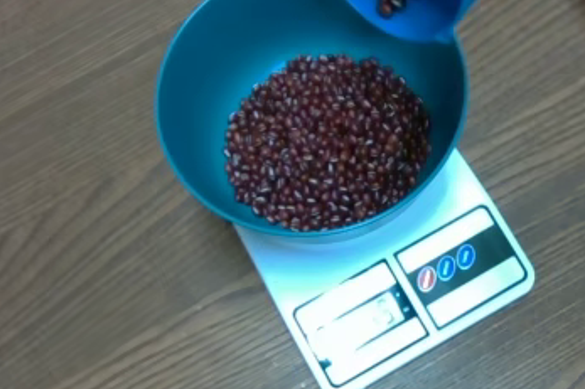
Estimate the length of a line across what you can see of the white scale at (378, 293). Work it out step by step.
True size ≈ 15.2 cm
Edges: (283, 317), (493, 202)
Apparent size = √((493 - 283)² + (317 - 202)²) = 239 px
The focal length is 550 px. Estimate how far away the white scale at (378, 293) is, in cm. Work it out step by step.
Distance = focal length · true size / apparent size = 550 · 15.2 / 239 = 35.0 cm
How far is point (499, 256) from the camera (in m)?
0.35
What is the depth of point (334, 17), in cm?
34.2
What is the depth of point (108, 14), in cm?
43.4
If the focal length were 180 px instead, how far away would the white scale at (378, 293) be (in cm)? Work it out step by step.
Distance = focal length · true size / apparent size = 180 · 15.2 / 239 = 11.4 cm
